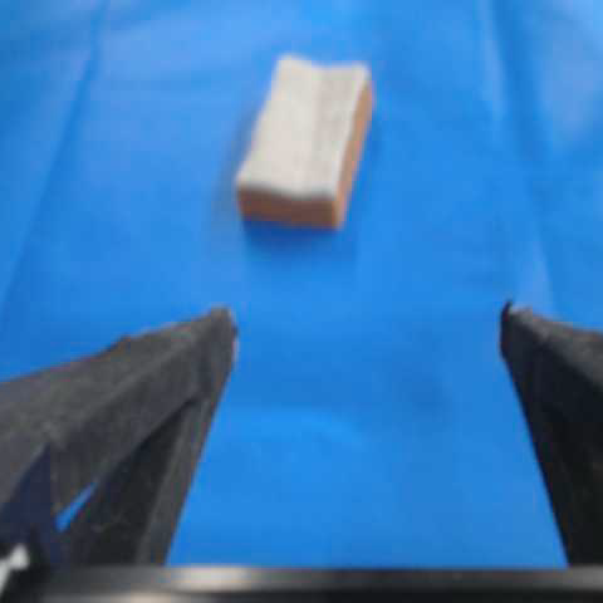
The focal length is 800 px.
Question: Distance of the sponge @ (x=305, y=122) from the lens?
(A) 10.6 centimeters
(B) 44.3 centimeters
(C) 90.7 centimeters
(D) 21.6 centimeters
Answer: (B)

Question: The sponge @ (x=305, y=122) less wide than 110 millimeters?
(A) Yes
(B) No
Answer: (A)

